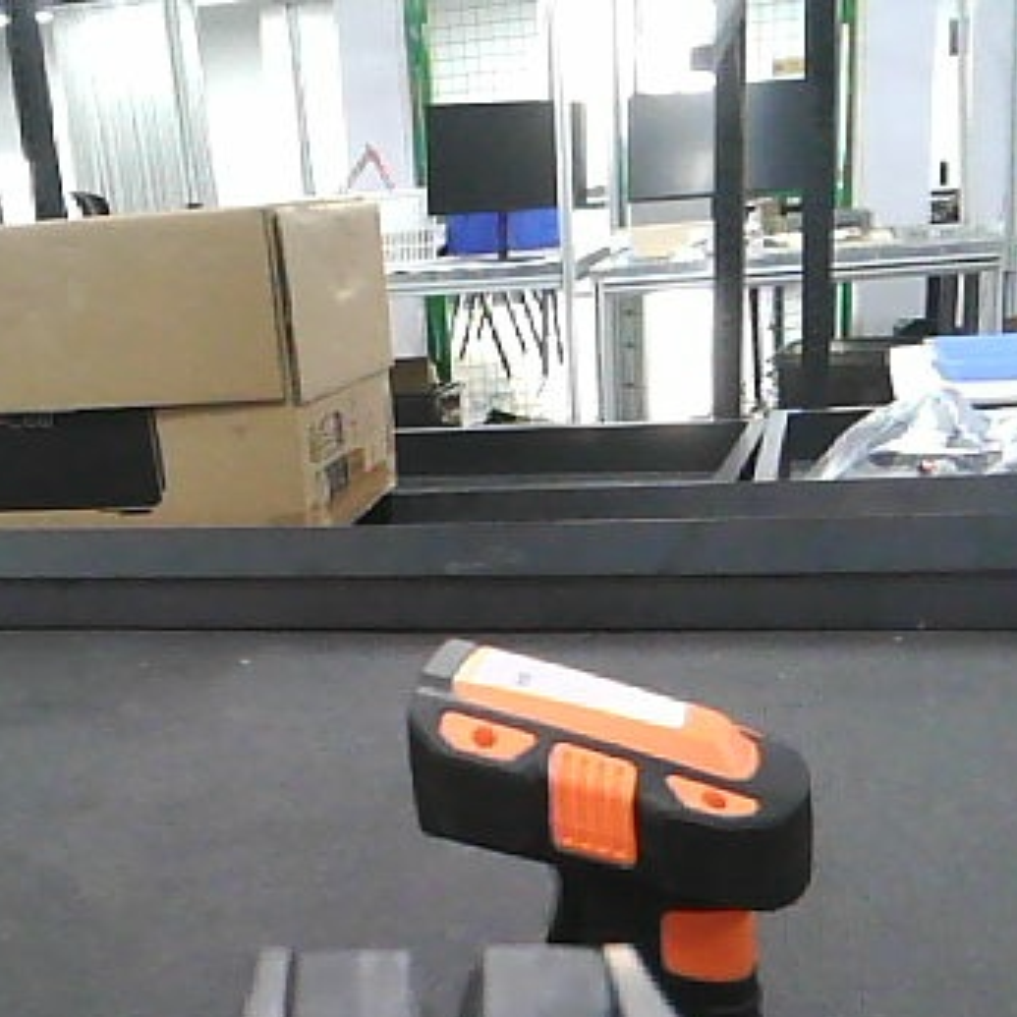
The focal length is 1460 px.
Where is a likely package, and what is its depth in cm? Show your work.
Position in the image: (122, 369)
Opposite edges: (32, 229), (54, 526)
Span in the image = √((54 − 32)² + (526 − 229)²) = 298 px
True span ≈ 22.0 cm
Depth = focal length × true span / span in the image = 1460 × 22.0 / 298 = 107.8 cm
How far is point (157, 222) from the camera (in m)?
1.023
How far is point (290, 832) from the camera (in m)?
0.747
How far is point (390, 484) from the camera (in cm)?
129.6
